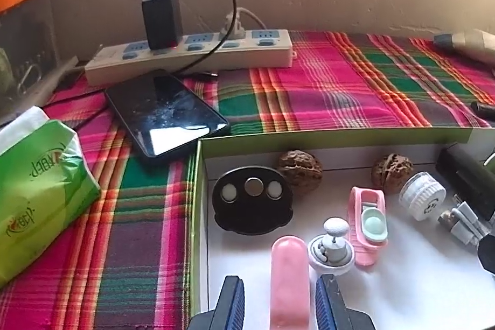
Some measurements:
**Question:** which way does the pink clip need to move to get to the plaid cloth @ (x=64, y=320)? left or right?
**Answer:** left

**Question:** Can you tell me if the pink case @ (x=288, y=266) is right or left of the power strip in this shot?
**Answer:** right

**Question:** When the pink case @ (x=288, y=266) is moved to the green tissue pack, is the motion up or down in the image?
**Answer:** up

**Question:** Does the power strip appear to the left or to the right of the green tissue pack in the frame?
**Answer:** right

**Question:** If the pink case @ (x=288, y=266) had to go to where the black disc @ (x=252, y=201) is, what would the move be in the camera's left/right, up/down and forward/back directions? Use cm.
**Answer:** 1.9 left; 3.0 up; 3.9 forward

